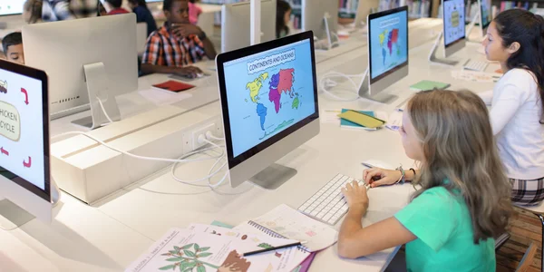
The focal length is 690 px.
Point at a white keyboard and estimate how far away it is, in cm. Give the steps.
Location: (328, 201)
Opposite edges: (311, 217), (352, 178)
Span in the image = √((352 - 311)² + (217 - 178)²) = 57 px
Actual span ≈ 15.8 cm
Distance from the camera = focal length × actual span / span in the image = 690 × 15.8 / 57 = 191.3 cm
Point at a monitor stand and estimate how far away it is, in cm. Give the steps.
Location: (99, 98)
Opposite edges: (96, 63), (100, 126)
Span in the image = √((100 - 96)² + (126 - 63)²) = 63 px
Actual span ≈ 22.0 cm
Distance from the camera = focal length × actual span / span in the image = 690 × 22.0 / 63 = 241.0 cm
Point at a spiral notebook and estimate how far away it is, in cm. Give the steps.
Location: (292, 228)
Opposite edges: (235, 227), (336, 237)
Span in the image = √((336 - 235)² + (237 - 227)²) = 101 px
Actual span ≈ 26.7 cm
Distance from the camera = focal length × actual span / span in the image = 690 × 26.7 / 101 = 182.4 cm
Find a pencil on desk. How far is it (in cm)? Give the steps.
Location: (271, 248)
Opposite edges: (242, 255), (301, 243)
Span in the image = √((301 - 242)² + (255 - 243)²) = 60 px
Actual span ≈ 14.7 cm
Distance from the camera = focal length × actual span / span in the image = 690 × 14.7 / 60 = 169.1 cm
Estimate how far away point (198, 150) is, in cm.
225.4
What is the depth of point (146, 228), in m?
1.81
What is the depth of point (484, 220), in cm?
166.1
